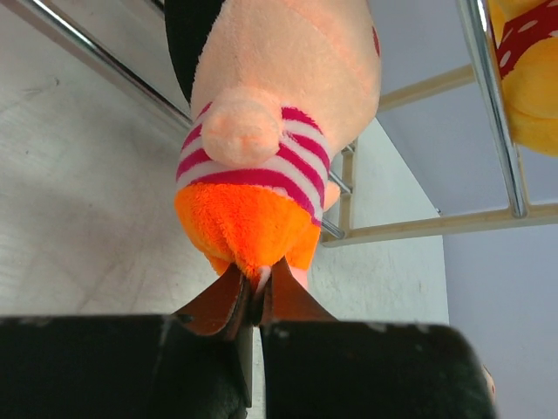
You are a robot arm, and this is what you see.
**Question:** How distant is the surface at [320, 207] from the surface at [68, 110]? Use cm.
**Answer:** 15.2 cm.

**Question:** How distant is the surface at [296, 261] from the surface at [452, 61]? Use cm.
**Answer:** 54.4 cm.

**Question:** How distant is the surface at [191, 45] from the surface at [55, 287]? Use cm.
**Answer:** 13.3 cm.

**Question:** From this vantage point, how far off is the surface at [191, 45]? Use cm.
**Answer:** 14.7 cm.

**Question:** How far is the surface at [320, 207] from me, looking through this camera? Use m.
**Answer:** 0.133 m.

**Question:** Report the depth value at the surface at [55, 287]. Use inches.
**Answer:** 6.6 in.

